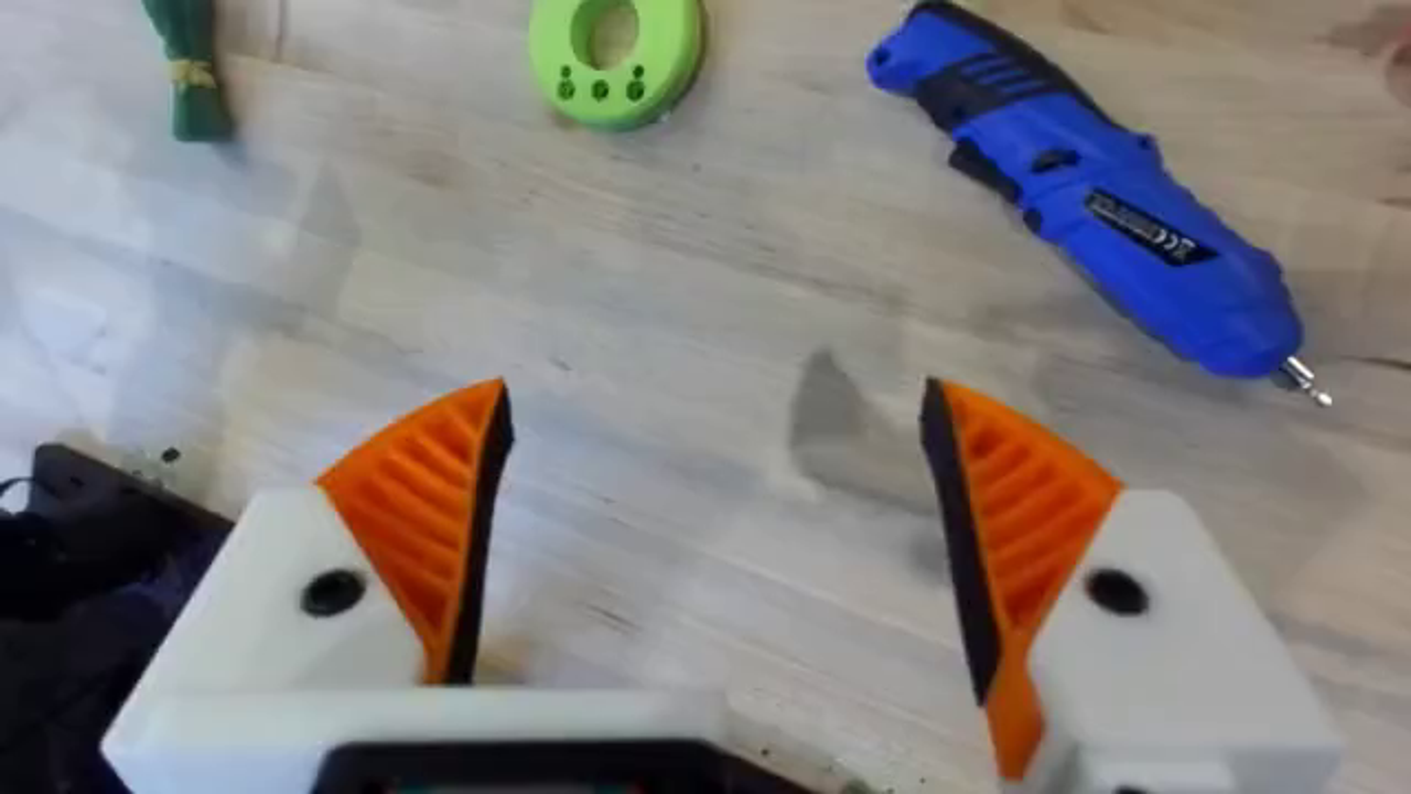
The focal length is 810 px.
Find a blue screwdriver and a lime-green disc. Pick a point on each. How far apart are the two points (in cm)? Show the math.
Blue screwdriver: at (1046, 151), depth: about 32.0 cm
Lime-green disc: at (614, 98), depth: about 39.6 cm
Gap across the image: about 18.7 cm
Depth gap = 39.6 - 32.0 = 7.6 cm
Total distance = sqrt(gap across the image^2 + depth gap^2) = sqrt(18.7^2 + 7.6^2) = 20.2 cm
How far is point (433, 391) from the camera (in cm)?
46.8
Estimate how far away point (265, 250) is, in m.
0.500
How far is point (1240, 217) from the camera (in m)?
0.334
